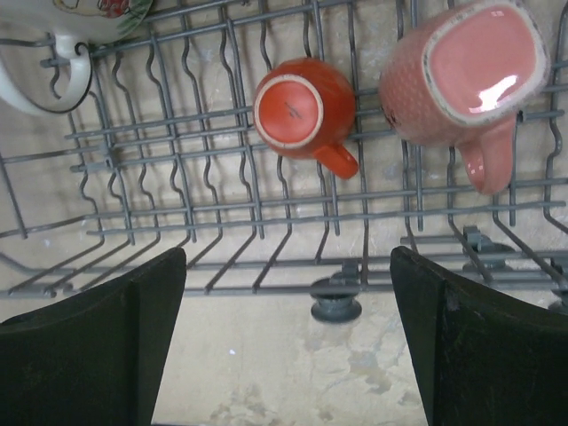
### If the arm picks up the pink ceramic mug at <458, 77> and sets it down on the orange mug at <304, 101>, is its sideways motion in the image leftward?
yes

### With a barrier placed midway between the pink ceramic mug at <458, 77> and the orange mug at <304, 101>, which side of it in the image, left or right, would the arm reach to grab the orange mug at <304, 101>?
left

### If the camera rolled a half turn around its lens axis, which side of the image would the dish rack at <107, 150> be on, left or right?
right

